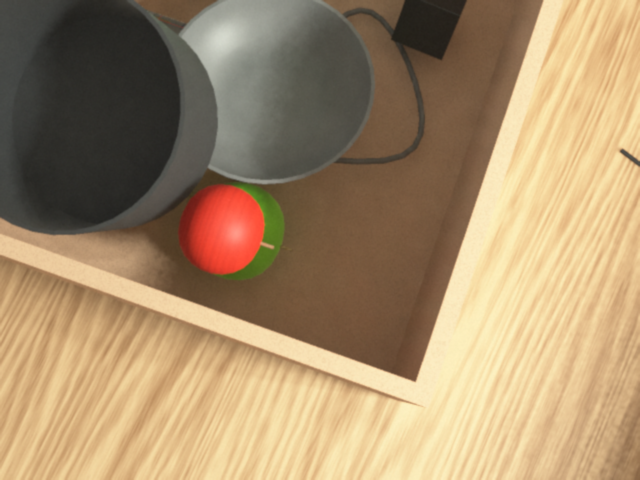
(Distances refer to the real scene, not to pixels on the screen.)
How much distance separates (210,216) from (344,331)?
0.19 meters

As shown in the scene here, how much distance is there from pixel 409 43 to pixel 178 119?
0.715 ft

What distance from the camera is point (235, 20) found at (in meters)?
0.73

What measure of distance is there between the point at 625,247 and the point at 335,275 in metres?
0.25

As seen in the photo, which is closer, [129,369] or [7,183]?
[7,183]

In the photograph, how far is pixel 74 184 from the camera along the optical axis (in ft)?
2.25

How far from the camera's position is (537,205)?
30.57 inches

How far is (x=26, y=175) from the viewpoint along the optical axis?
691 millimetres

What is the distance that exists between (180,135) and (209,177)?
197 mm

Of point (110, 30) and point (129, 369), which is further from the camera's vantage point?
point (129, 369)

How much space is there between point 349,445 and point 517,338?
0.17 metres

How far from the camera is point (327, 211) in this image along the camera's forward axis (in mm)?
772

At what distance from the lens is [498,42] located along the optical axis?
0.80 metres

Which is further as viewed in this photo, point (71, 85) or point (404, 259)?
point (404, 259)

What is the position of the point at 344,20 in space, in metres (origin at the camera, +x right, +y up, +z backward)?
(0.020, 0.175, -0.715)

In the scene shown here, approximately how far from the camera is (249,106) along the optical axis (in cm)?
73.0

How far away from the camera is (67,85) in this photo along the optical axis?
68.5 cm

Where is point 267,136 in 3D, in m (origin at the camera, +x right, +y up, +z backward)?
(-0.042, 0.083, -0.723)

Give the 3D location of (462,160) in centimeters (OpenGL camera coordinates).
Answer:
(12.4, 6.9, -77.9)

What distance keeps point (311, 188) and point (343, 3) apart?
0.17m

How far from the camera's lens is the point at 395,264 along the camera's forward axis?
76.5 cm
